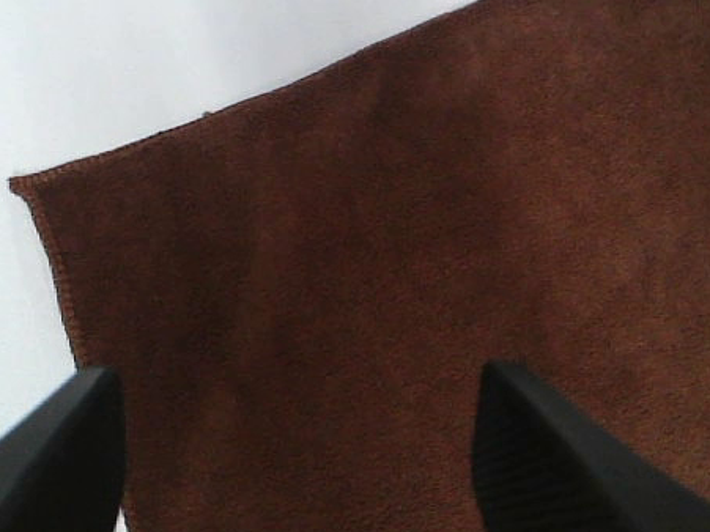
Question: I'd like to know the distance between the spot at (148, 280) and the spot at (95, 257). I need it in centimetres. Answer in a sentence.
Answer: The spot at (148, 280) and the spot at (95, 257) sit about 2.1 cm from each other.

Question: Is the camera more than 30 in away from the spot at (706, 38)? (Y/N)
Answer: N

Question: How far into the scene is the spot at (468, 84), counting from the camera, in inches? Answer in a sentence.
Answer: Looking through the camera, the spot at (468, 84) is about 11.1 in away.

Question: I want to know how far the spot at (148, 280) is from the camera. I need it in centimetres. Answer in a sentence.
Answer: The z-distance from the camera to the spot at (148, 280) is 26.6 cm.

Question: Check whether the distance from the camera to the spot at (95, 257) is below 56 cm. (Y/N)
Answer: Y

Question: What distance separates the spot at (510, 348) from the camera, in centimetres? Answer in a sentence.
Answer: The distance from the camera to the spot at (510, 348) is 27.6 cm.

